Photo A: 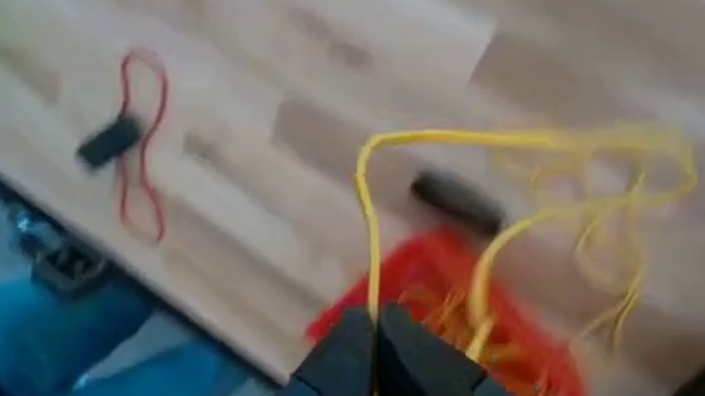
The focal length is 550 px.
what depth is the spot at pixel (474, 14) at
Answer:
31.2 cm
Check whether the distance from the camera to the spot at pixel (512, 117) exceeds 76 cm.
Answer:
no
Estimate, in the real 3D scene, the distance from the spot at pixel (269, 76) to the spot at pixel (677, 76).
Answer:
23.5 cm
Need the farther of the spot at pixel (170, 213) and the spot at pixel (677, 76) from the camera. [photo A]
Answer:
the spot at pixel (170, 213)
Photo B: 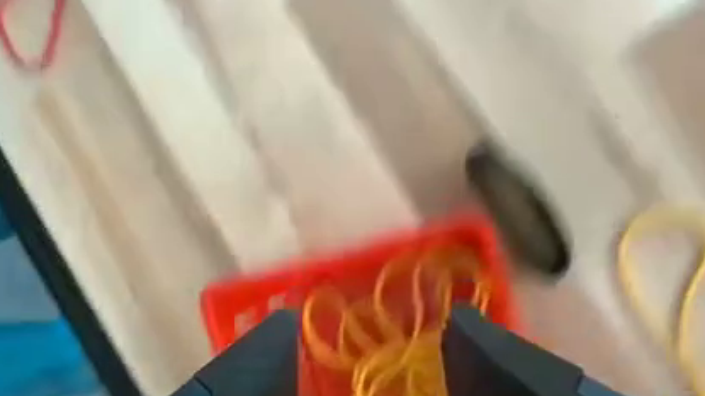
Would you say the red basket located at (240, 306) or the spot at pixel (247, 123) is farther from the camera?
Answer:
the spot at pixel (247, 123)
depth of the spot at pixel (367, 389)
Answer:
24.8 cm
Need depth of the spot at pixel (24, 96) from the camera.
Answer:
29.6 cm
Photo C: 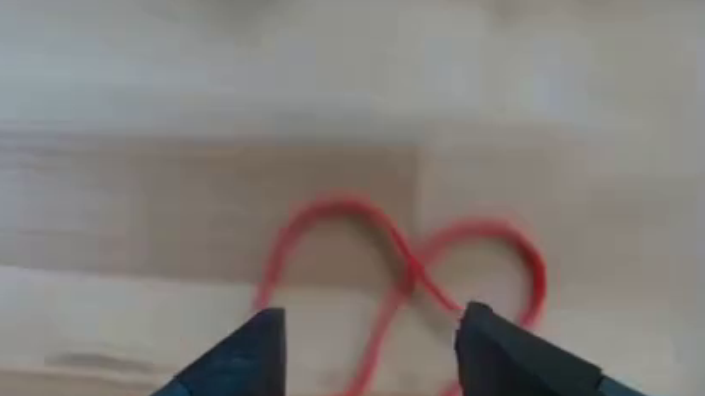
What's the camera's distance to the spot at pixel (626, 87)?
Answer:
12.7 cm
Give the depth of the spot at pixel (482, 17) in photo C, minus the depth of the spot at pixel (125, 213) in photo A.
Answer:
-33.8 cm
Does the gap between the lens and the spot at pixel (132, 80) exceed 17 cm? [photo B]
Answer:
yes
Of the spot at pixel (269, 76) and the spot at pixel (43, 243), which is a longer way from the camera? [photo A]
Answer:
the spot at pixel (43, 243)
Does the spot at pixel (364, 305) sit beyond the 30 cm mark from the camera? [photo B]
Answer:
no
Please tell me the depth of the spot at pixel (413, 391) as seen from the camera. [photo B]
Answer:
24.0 cm
